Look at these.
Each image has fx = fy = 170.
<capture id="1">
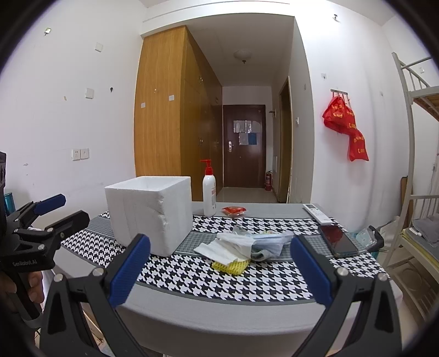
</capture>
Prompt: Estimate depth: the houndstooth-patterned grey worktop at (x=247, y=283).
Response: 27.5 centimetres

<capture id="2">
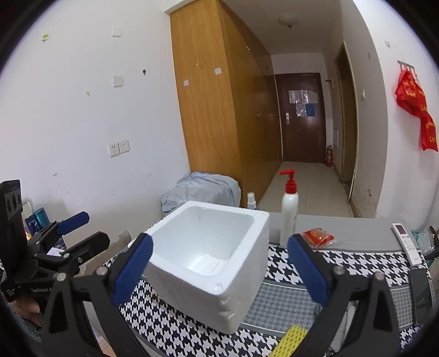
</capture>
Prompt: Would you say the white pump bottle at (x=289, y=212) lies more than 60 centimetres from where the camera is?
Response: no

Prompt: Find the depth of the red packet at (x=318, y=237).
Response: 36.8 centimetres

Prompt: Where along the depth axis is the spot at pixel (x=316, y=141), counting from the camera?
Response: 316.2 centimetres

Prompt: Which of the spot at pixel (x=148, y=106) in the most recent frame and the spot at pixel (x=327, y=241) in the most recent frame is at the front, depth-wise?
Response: the spot at pixel (x=327, y=241) in the most recent frame

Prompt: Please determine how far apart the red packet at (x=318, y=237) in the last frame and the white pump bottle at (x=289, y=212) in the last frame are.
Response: 12.6 centimetres

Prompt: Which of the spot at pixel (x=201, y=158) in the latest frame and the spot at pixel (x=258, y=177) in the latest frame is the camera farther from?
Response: the spot at pixel (x=258, y=177) in the latest frame

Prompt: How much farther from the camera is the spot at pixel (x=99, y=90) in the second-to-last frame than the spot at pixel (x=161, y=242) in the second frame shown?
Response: 76.1 centimetres

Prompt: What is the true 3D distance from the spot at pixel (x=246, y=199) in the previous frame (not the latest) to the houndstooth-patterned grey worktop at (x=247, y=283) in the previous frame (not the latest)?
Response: 299.3 centimetres

